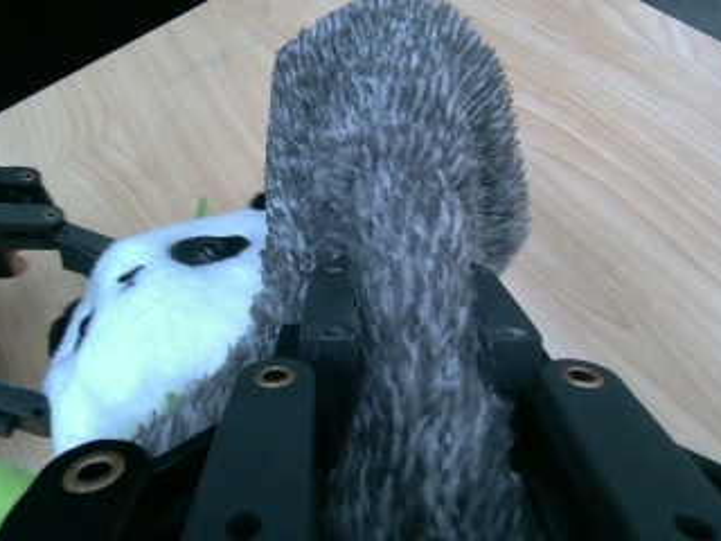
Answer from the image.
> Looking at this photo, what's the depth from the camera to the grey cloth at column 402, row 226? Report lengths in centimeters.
9.0
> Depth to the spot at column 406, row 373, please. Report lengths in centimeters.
7.6
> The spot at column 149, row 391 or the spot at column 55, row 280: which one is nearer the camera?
spot at column 149, row 391
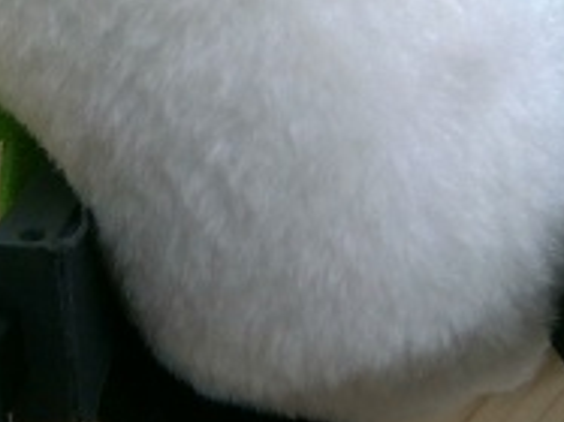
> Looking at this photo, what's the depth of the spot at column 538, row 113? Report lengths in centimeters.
7.3
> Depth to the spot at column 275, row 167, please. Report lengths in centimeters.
6.7
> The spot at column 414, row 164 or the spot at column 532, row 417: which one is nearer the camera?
spot at column 414, row 164
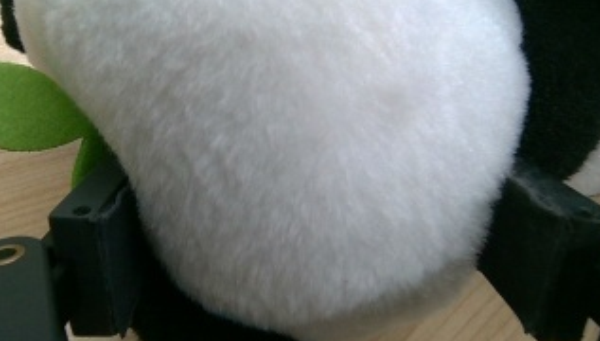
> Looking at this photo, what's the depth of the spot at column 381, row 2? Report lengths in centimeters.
6.5
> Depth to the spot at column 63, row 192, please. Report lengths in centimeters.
13.7
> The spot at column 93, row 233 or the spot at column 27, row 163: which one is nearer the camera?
spot at column 93, row 233
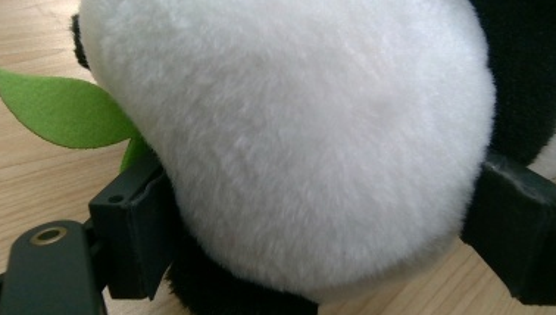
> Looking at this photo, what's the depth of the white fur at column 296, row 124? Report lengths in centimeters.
6.7
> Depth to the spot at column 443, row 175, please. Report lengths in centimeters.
8.0
